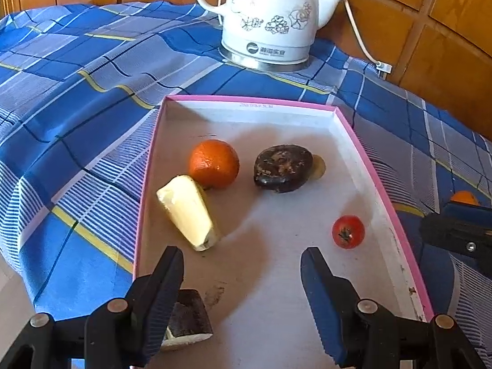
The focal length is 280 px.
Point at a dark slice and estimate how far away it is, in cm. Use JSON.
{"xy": [281, 168], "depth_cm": 21.1}
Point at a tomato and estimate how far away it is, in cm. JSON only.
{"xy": [348, 230], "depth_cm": 18.5}
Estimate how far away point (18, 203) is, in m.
0.170
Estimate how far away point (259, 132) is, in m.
0.278
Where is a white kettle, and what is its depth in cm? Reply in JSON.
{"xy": [274, 12], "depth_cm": 32.6}
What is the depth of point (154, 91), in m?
0.314
